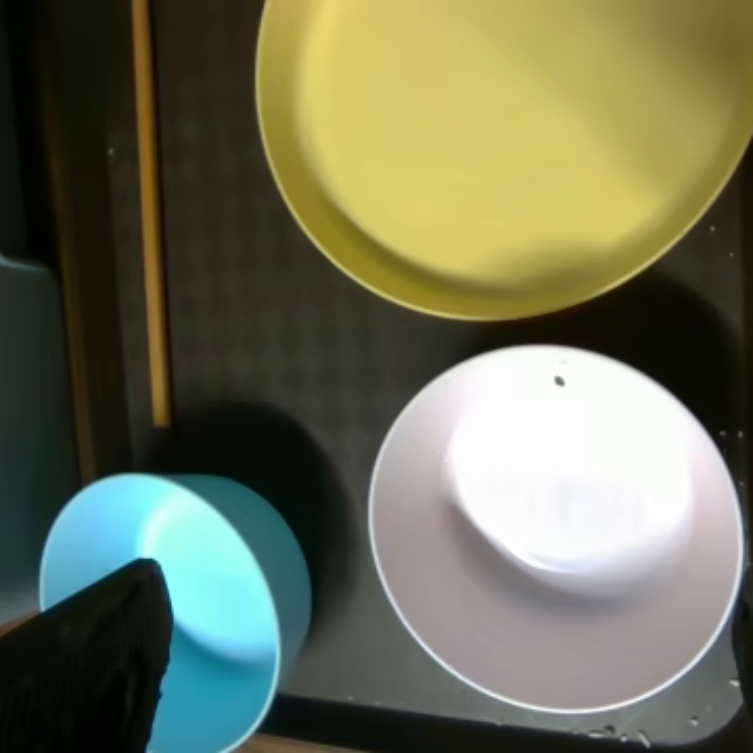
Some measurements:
What's the move from fingertips to the yellow plate at <507, 137>, per gripper axis?
1. right by 2.3 centimeters, down by 4.6 centimeters and forward by 19.7 centimeters
2. right by 2.3 centimeters, up by 4.6 centimeters and forward by 19.7 centimeters
3. left by 2.3 centimeters, down by 4.6 centimeters and forward by 19.7 centimeters
4. left by 2.3 centimeters, up by 4.6 centimeters and forward by 19.7 centimeters
2.

quick check: the white bowl at <567, 609> left or right of the tool tip
1. left
2. right
2.

Project the fingertip-to-white bowl at <567, 609> vector onto the approach axis: how long is it?
1. 6.9 centimeters
2. 22.8 centimeters
3. 12.5 centimeters
4. 41.4 centimeters
3.

